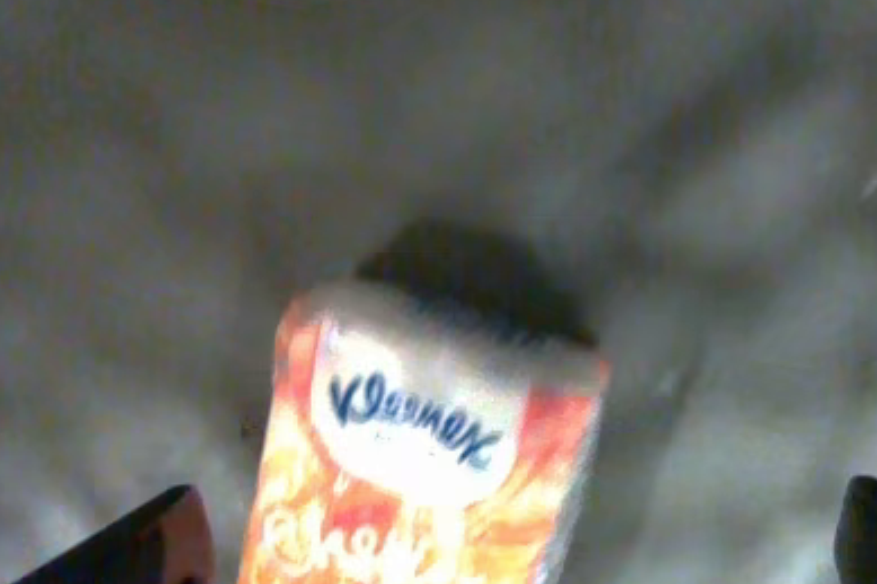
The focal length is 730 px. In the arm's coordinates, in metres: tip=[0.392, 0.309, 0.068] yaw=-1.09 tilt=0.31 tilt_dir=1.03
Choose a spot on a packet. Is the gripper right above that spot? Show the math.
Packet: pixel (440, 384)
Spot straight below the gripper: (545, 454)
Offset right in the image: about -0.015 m
Offset up in the image: about 0.011 m
Image right, in the arm's axes = (cos(yaw), sin(yaw)) = (cos(-1.09), sin(-1.09)) = (0.462, -0.887)
Image up, in the arm's axes = (-sin(yaw), cos(yaw)) = (0.887, 0.462)
Move = offset right * image right + offset up * image up = -0.015 * (0.462, -0.887) + 0.011 * (0.887, 0.462) = (0.003, 0.018) m
Target = tip + move = (0.392, 0.309) + (0.003, 0.018) = (0.395, 0.327) m
Distance to move = sqrt(0.003^2 + 0.018^2) = 0.018 m
Lined up (within 0.02 m)? 0.018 < 0.02, so yes
